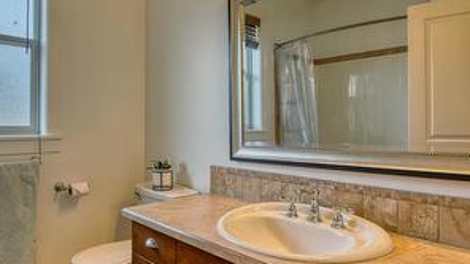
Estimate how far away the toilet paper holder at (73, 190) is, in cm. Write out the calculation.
Endpoints: (53, 189), (89, 189)
Actual size ≈ 22.2 cm
Size in the image = 89 - 53 = 36 px
Focal length ≈ 320 px
Distance = focal length * actual size / size in the image = 320 * 22.2 / 36 = 197.3 cm
